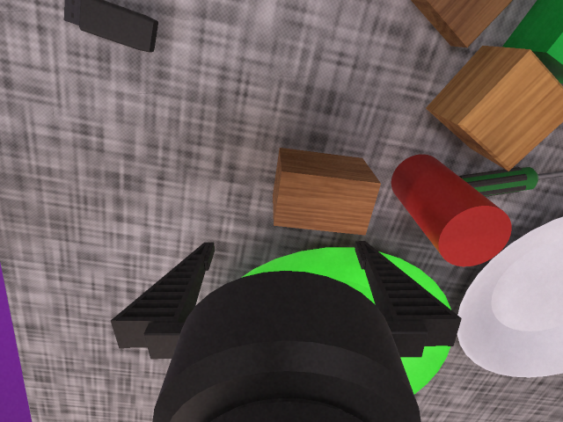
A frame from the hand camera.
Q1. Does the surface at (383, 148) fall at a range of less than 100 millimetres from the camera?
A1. No.

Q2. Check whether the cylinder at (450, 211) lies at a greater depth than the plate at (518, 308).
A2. No.

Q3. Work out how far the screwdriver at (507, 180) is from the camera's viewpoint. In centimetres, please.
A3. 22.9 centimetres.

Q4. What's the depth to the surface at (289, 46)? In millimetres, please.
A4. 201 millimetres.

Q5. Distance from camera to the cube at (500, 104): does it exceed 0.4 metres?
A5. No.

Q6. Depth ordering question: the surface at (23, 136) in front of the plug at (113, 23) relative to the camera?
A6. No.

